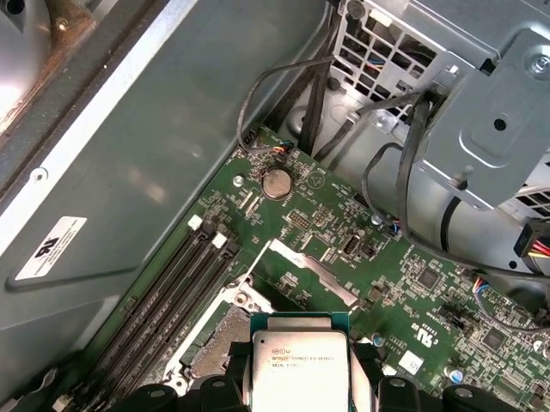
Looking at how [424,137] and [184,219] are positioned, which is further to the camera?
[184,219]

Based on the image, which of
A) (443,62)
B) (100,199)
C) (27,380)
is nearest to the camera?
(100,199)

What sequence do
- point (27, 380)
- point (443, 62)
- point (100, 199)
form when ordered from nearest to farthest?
point (100, 199) → point (443, 62) → point (27, 380)

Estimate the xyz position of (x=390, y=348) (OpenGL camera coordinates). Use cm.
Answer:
(7.8, -9.3, -22.9)

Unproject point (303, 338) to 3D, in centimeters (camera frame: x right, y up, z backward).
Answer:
(1.3, -5.6, -14.8)

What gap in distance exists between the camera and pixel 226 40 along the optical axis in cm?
14.7

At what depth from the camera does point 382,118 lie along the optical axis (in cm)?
25.3

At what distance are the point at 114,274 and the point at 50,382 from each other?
0.295ft

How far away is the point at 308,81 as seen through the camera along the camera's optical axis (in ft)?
0.860

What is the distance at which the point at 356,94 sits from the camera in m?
0.255

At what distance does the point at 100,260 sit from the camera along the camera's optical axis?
17.9 centimetres

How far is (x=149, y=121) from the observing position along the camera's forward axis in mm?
135

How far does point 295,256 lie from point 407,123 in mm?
120

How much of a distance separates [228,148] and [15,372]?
0.181m

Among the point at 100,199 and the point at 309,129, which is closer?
the point at 100,199

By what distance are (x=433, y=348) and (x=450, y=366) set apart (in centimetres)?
1.6

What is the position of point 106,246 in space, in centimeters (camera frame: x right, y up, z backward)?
(-8.7, -1.9, -17.5)

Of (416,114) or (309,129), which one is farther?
(309,129)

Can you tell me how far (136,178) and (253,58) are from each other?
3.51 inches

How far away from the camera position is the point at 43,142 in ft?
0.315

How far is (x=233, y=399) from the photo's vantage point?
9.5 centimetres

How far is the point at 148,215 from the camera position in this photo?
196mm

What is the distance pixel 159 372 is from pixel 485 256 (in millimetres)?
246
